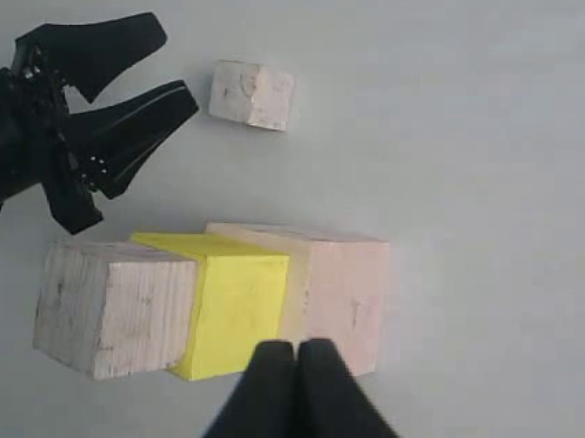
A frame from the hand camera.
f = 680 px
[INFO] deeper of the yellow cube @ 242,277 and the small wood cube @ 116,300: yellow cube
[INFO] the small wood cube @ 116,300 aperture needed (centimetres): 7.0
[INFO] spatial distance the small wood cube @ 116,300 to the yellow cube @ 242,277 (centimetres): 7.4
